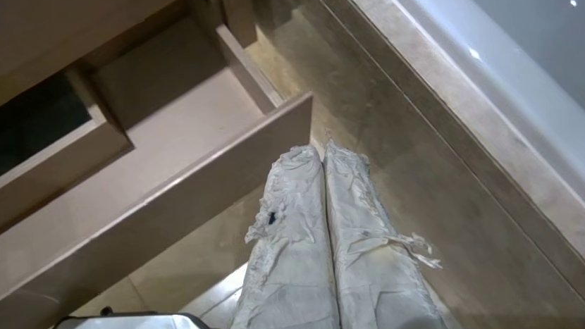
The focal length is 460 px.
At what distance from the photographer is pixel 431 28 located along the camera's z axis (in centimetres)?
55.8

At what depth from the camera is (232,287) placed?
100.2 cm

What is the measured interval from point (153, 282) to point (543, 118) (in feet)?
2.69

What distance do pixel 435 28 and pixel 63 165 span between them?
667 millimetres

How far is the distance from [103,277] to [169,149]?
0.889 ft

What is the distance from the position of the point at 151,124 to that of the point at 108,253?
0.29 m

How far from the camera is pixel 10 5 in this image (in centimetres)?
60.0

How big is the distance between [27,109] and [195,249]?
0.46 meters

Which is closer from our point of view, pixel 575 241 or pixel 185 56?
pixel 575 241

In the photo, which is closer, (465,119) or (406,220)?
(465,119)

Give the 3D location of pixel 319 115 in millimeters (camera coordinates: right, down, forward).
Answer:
(56, -105, 986)

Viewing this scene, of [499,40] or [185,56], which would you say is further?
[185,56]

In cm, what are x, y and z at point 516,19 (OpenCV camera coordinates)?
(47.9, -31.1, 99.2)

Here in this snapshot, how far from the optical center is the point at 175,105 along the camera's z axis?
3.016ft

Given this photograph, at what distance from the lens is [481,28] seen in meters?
0.54

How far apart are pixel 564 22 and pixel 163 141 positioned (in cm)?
87.6

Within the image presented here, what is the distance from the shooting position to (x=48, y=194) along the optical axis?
2.798 ft

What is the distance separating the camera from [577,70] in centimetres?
94.5

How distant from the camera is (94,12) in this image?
27.72 inches

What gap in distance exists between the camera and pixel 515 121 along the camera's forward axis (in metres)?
0.52

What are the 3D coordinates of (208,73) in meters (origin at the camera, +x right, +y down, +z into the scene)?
(-0.175, -0.187, 0.937)
